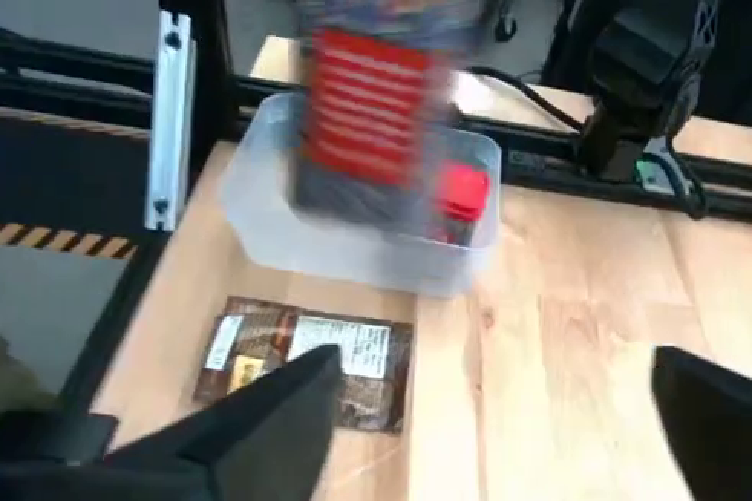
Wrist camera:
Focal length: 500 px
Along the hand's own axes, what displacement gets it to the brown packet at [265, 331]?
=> Using the gripper's own axes, the move from the fingertips to the brown packet at [265, 331] is 5.0 in to the left, 3.3 in down and 7.2 in forward.
